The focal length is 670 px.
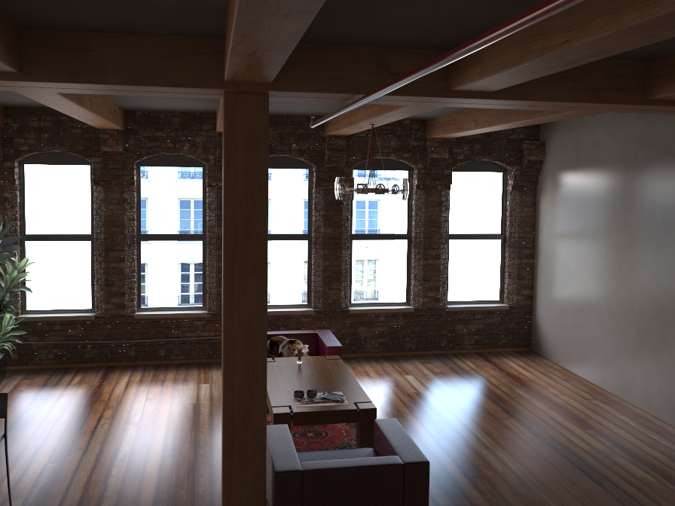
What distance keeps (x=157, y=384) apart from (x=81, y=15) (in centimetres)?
557

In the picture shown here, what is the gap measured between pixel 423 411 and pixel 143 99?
466 cm

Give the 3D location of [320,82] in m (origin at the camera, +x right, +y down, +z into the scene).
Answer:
(-0.11, -1.09, 4.23)

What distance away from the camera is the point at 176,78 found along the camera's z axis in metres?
4.06

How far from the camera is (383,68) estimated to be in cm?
429

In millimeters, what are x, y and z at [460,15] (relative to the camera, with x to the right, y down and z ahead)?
(640, -1234, 3414)

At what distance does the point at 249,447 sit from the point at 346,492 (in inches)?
28.4

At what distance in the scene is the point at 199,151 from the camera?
8850 mm

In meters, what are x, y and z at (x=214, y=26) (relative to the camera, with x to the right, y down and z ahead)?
(-0.70, -1.29, 3.75)

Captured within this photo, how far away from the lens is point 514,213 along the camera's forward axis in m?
9.88

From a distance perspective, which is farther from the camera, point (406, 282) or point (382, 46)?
point (406, 282)

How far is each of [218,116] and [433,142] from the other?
11.4 ft

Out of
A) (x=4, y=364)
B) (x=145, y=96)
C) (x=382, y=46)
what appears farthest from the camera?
(x=4, y=364)

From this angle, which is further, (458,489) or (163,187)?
(163,187)

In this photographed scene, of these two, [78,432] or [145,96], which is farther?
[145,96]

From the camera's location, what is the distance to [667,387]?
715cm

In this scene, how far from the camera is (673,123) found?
22.7 feet

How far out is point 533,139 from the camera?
31.9 feet

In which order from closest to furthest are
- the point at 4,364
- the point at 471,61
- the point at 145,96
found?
the point at 471,61 < the point at 145,96 < the point at 4,364

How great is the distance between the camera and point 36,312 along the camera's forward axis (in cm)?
889

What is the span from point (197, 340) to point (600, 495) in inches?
217

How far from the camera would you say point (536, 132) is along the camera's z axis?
31.9ft

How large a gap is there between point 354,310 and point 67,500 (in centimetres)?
498
